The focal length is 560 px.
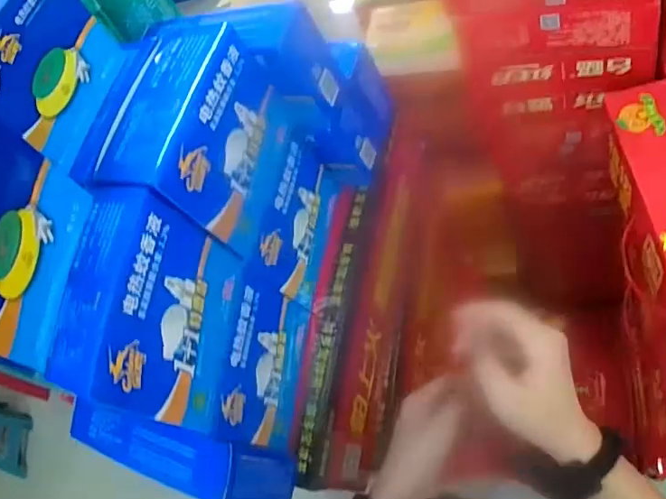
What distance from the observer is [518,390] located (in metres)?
0.37

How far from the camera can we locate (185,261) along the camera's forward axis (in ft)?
1.19

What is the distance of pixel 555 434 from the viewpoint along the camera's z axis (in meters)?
0.36

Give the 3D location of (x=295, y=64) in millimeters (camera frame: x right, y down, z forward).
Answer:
(-34, -145, 429)

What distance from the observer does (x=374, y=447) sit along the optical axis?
0.56 meters

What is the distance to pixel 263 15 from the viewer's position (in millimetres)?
405

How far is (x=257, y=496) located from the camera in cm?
40.9

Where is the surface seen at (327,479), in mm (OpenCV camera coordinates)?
(-16, 209, 477)

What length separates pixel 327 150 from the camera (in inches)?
19.89

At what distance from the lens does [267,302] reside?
452 mm

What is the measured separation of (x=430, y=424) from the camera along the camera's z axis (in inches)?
17.85

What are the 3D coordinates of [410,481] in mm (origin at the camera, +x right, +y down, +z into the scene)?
(54, 197, 439)
